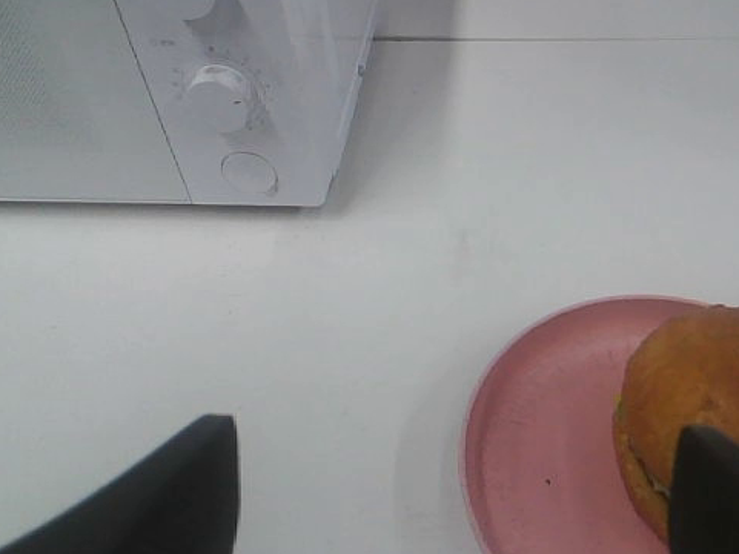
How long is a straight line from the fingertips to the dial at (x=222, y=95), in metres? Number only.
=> 0.372
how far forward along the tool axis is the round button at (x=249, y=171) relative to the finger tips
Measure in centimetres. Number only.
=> 39.2
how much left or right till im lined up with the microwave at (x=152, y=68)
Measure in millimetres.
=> 171 left
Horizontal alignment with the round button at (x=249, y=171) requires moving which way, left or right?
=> left
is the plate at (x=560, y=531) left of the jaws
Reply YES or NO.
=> NO
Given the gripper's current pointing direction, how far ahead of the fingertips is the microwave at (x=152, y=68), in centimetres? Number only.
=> 36.2
